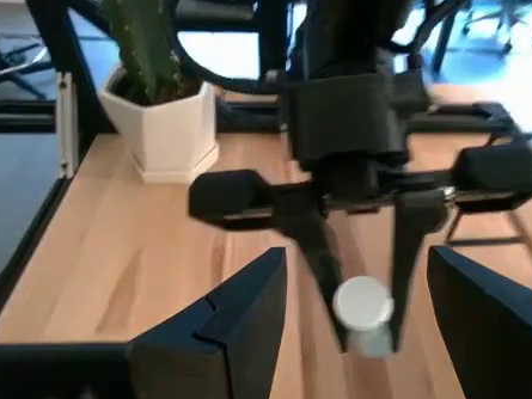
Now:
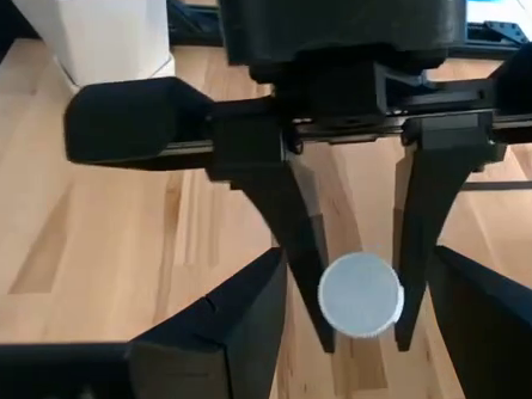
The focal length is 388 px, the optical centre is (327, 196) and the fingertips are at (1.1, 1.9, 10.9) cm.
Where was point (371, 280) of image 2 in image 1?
[371, 292]
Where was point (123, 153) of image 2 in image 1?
[220, 215]
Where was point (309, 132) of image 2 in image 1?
[332, 202]
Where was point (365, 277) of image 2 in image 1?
[367, 290]
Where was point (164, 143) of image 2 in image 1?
[243, 209]
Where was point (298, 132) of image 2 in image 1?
[325, 203]
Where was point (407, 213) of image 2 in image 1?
[395, 254]
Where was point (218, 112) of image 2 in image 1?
[276, 190]
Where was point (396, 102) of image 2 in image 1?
[384, 183]
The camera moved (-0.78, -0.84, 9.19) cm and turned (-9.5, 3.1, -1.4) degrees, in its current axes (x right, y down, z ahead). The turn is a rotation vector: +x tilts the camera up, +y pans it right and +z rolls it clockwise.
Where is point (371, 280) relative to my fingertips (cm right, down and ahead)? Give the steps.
Same point in image 1: (371, 292)
Lens distortion: small
Without the rotation = (371, 292) rotated by (9.5, -3.1, 1.4) degrees = (347, 226)
Parallax in y = 226 − 280 = -54 px
Pixels from centre = 226 − 196 = 30 px
Depth = (focal length × move down − pixels from centre × move ahead) ÷ parallax = (388 × (-0.84) − 30 × 9.19) ÷ (-54) = (-325.92 − 275.7) ÷ (-54) = -601.62 ÷ (-54) = 11.1 cm
Right of the camera = (x − centre x) × depth ÷ focal length = (371 − 327) × 11.1 ÷ 388 = 1.3 cm
Down from the camera = (y − centre y) × depth ÷ focal length = (280 − 196) × 11.1 ÷ 388 = 2.4 cm
Offset = (right, down, depth) − fingertips = (1.3, 2.4, 11.1) − (1.1, 1.9, 10.9) = (0.2, 0.5, 0.2) cm
Between the fingers? yes
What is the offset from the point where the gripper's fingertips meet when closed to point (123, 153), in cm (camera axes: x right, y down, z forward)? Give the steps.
Same point in image 1: (220, 215)
Lens distortion: small
Without the rotation = (220, 215) rotated by (9.5, -3.1, 1.4) degrees = (197, 147)
Parallax in x = 197 − 123 = 74 px
Pixels from centre = 197 − 327 = -130 px
Depth = (focal length × move right − pixels from centre × move ahead) ÷ parallax = (388 × (-0.78) − (-130) × 9.19) ÷ 74 = (-302.64 − (-1194.7)) ÷ 74 = 892.06 ÷ 74 = 12.1 cm
Right of the camera = (x − centre x) × depth ÷ focal length = (123 − 327) × 12.1 ÷ 388 = -6.4 cm
Down from the camera = (y − centre y) × depth ÷ focal length = (153 − 196) × 12.1 ÷ 388 = -1.3 cm
Offset = (right, down, depth) − fingertips = (-6.4, -1.3, 12.1) − (1.1, 1.9, 10.9) = (-7.5, -3.2, 1.2) cm
Between the fingers? no
